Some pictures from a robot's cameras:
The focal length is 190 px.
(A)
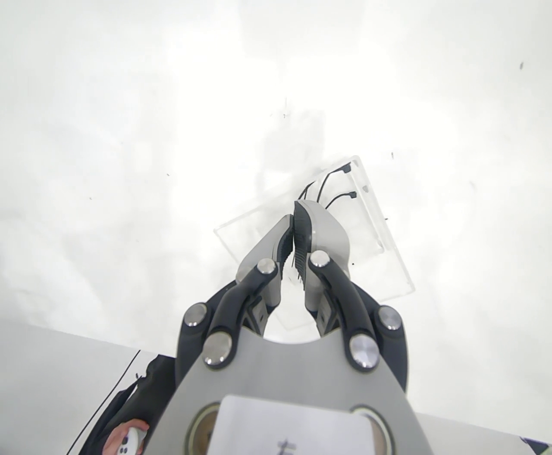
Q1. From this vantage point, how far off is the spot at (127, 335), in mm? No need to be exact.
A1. 229

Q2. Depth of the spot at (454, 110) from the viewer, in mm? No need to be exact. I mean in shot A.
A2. 118

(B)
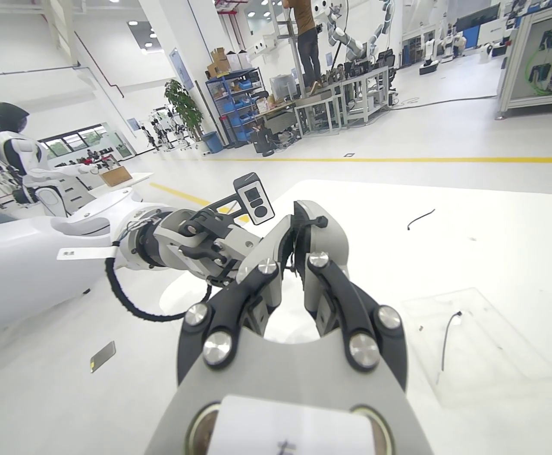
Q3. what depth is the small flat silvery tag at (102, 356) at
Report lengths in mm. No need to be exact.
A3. 1123

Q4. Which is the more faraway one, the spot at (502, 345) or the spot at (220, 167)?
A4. spot at (220, 167)

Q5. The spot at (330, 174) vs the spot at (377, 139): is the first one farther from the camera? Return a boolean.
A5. false

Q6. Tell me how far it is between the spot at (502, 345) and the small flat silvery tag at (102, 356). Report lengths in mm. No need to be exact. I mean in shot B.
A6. 1766

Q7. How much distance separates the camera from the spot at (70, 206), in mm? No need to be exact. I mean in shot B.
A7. 2302

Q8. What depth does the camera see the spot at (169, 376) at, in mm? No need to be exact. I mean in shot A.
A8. 657

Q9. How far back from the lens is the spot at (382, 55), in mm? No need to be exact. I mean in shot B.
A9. 3751

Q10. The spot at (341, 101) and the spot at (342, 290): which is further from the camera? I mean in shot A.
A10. spot at (341, 101)

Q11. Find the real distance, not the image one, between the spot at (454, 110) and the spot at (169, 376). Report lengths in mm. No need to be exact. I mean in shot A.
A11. 975

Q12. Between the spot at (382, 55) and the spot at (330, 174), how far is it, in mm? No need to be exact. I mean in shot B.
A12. 3234

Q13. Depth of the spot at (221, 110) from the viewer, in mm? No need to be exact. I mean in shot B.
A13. 4470

